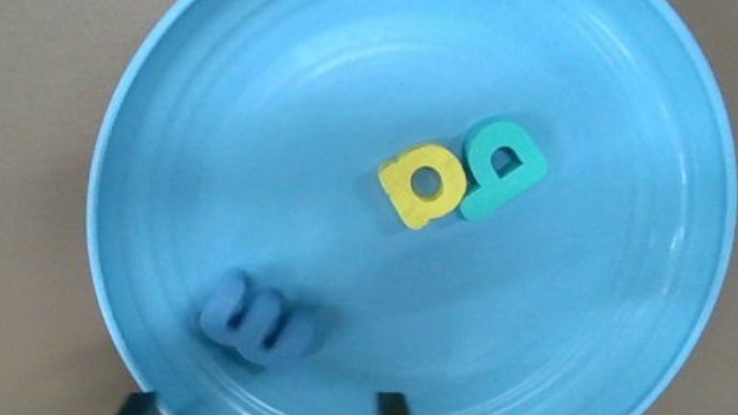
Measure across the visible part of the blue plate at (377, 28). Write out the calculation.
True size ~ 19.4 cm
Edge pixels: (88, 239), (733, 162)
Size in the image = sqrt((733 - 88)**2 + (239 - 162)**2) = 650 px
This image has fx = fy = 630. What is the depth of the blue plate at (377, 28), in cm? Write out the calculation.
Depth = focal length * true size / size in the image = 630 * 19.4 / 650 = 18.8 cm
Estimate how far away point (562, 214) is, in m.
0.21
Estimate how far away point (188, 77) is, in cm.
19.0
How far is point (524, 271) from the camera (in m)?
0.21
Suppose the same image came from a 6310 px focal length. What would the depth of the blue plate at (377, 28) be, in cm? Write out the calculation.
Depth = focal length * true size / size in the image = 6310 * 19.4 / 650 = 188.3 cm
